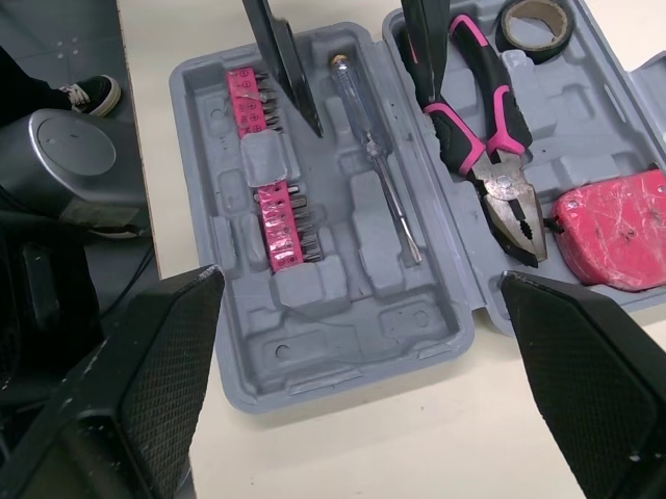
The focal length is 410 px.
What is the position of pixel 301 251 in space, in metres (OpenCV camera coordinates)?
(-0.017, -0.001, 0.213)

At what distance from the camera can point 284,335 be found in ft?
0.672

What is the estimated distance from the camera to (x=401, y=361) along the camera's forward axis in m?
0.191

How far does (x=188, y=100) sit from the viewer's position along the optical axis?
0.243 metres

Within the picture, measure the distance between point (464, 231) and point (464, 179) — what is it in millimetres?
33

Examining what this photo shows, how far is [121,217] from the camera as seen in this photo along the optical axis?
35.1 cm

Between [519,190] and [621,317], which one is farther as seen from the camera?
[519,190]

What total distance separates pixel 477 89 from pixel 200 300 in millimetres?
213

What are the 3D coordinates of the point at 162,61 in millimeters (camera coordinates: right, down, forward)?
(-113, -127, 266)

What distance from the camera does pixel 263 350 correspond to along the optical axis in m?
0.203

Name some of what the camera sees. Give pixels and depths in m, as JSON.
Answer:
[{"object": "tape roll", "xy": [536, 22], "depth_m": 0.247}, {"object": "screwdriver", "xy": [380, 166], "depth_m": 0.222}]

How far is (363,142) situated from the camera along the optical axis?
230 mm

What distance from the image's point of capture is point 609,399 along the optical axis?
6.3 centimetres

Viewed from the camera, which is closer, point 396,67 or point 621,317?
point 621,317

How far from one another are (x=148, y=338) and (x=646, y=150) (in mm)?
261

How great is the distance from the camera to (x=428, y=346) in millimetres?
192

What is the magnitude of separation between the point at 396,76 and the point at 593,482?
0.717 feet

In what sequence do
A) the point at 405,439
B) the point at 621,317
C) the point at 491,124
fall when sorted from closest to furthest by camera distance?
the point at 621,317, the point at 405,439, the point at 491,124
